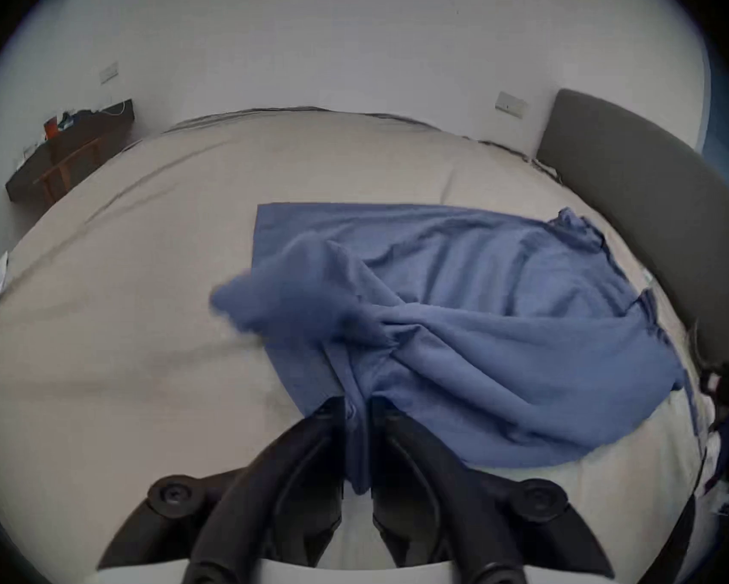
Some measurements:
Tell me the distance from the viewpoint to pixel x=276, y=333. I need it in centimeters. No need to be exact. 14 cm
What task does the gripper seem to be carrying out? Folding or straightening a cloth
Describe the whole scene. A black gripper at the bottom of the view pinches part of a crumpled blue cloth lying on a broad, pale, cloth-covered surface. Behind it is a plain light wall with small rectangular plates, with a dark grey panel on the right and a small dark brown piece of furniture holding a few items on the left. The view is curved by a wide-angle lens, and part of the cloth is blurred.
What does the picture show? A black two-fingered gripper holds part of a rumpled blue cloth on a large pale surface that looks like a bed.
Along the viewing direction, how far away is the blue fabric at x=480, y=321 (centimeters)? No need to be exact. 16 cm
